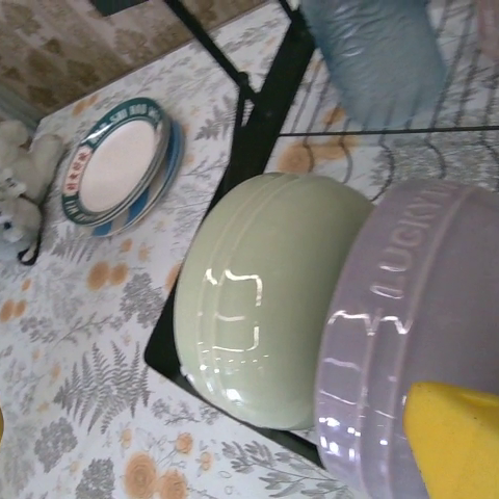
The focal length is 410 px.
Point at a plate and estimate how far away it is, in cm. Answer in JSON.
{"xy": [119, 156], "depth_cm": 58.9}
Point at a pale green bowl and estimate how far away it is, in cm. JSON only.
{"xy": [269, 250], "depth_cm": 19.2}
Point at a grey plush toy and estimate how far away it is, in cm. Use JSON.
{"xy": [12, 174], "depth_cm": 66.0}
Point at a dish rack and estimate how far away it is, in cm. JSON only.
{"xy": [271, 120], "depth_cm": 38.6}
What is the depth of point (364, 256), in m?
0.156
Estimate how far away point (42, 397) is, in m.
0.505
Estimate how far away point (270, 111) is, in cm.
38.2
